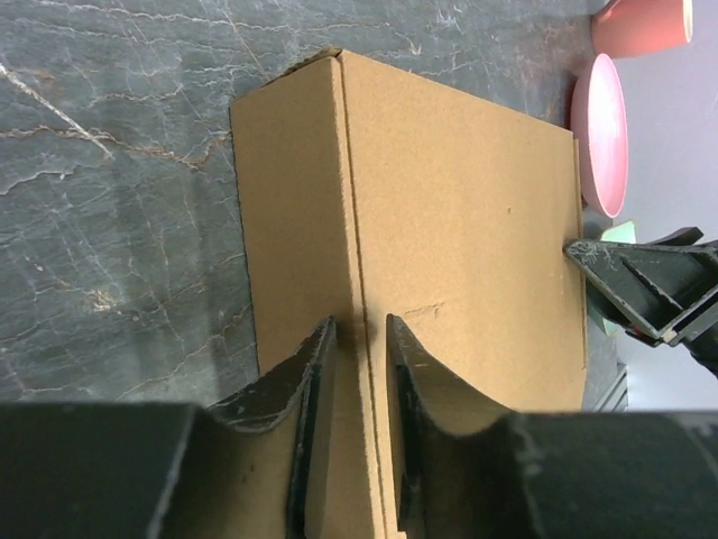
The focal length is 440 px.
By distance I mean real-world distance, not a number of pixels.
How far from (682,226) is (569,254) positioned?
18.34 inches

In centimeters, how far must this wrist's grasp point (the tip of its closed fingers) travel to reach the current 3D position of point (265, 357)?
5.5

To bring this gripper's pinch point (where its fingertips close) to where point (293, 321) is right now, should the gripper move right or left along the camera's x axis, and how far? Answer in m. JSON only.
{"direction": "left", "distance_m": 0.026}

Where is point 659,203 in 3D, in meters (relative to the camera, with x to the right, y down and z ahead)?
(0.442, -0.101, 0.655)

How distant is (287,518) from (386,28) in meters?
0.26

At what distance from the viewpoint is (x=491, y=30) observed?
1.177 ft

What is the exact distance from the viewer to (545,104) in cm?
45.2

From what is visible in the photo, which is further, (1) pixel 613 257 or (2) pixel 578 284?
(2) pixel 578 284

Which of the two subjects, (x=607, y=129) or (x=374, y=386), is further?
(x=607, y=129)

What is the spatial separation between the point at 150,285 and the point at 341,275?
0.07 metres

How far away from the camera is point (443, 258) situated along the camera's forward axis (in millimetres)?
188

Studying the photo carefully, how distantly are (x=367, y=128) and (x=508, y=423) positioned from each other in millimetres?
128

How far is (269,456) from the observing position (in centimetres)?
6.1

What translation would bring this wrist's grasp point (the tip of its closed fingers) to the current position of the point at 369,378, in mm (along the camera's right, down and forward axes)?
(3, 18, 1)

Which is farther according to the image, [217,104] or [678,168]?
[678,168]

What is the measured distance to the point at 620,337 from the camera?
28.06 inches

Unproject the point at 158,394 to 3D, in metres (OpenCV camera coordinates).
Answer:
(-0.075, 0.045, 0.158)

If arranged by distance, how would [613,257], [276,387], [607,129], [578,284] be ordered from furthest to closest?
[607,129] → [578,284] → [613,257] → [276,387]

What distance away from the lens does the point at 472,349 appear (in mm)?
209

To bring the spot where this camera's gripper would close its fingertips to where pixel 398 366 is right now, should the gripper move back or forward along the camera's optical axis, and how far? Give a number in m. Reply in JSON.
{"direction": "back", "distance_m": 0.039}

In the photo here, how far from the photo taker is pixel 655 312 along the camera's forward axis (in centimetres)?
29.3

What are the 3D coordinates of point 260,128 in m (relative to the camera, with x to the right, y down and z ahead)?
(-0.039, -0.054, 0.165)

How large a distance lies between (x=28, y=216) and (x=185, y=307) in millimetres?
57

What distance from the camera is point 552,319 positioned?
294 millimetres

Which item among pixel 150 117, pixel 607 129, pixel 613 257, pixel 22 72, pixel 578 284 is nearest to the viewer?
pixel 22 72

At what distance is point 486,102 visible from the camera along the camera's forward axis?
0.22 m

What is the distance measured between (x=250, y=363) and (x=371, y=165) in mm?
97
